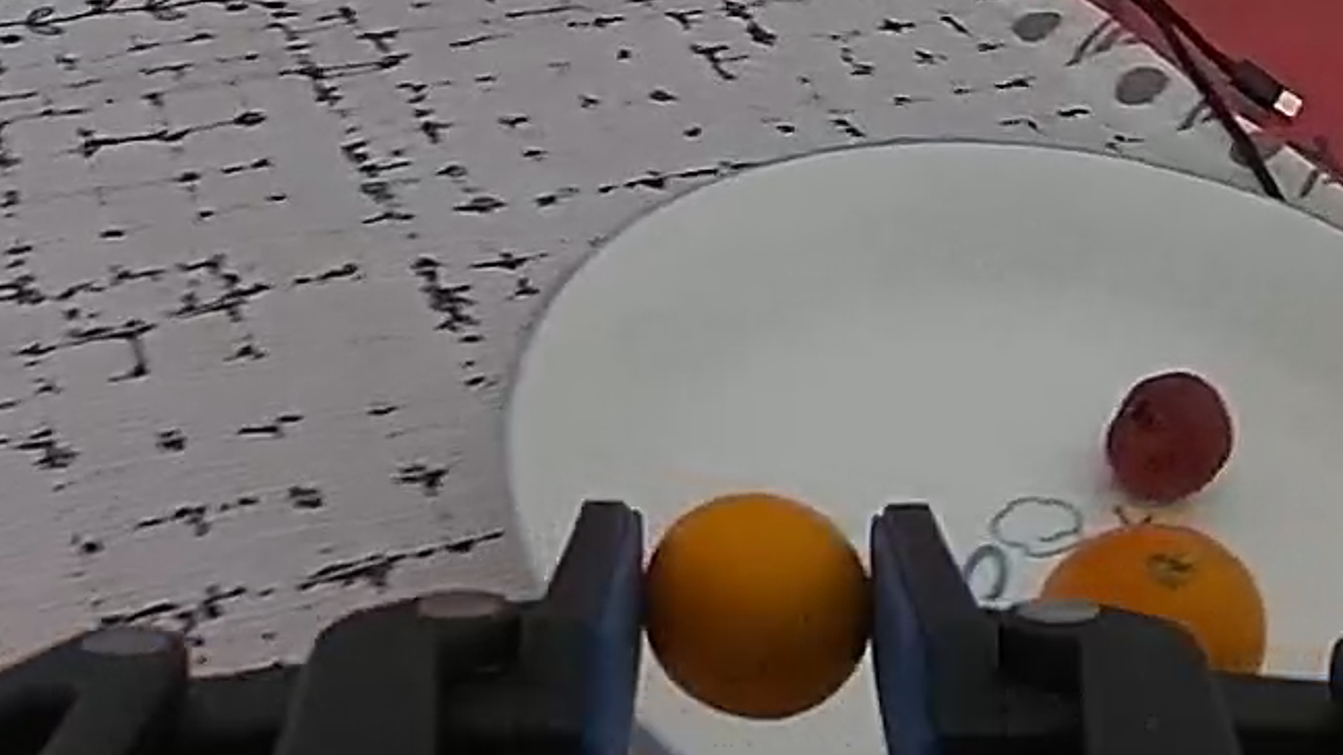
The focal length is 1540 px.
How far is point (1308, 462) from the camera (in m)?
0.30
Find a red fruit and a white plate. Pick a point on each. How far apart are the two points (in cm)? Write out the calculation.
Red fruit: at (1166, 441), depth ≈ 28.8 cm
White plate: at (855, 329), depth ≈ 31.6 cm
Offset in the image plane ≈ 6.2 cm
Depth offset = 31.6 - 28.8 = 2.8 cm
Straight-line distance = sqrt(offset in the image plane^2 + depth offset^2) = sqrt(6.2^2 + 2.8^2) = 6.8 cm
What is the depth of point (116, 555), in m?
0.26
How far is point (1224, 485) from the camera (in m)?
0.30
